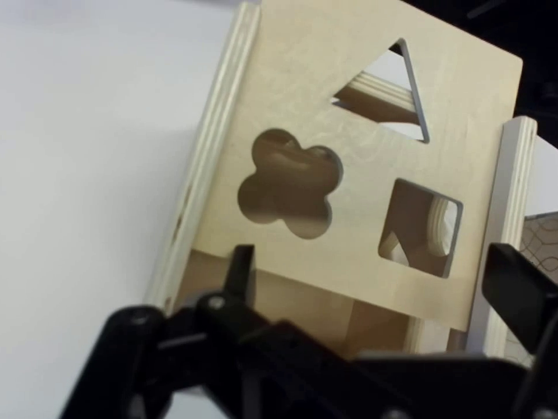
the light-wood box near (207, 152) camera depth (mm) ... 148
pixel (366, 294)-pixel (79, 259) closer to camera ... pixel (366, 294)
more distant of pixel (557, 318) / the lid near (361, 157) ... lid near (361, 157)
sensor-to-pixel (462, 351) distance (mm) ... 170
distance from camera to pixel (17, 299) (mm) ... 243
